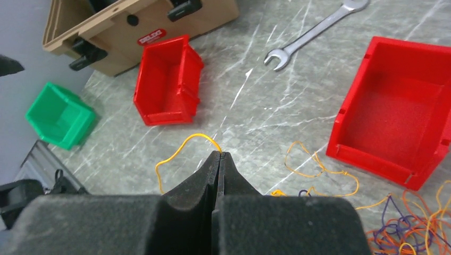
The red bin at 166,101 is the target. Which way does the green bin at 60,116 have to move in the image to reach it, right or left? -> right
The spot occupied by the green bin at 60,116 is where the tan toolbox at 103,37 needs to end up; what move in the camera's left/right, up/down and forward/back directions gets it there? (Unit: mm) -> 238 mm left, then 168 mm down, then 189 mm forward
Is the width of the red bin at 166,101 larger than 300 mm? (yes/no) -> no
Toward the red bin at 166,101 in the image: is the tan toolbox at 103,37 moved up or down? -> down
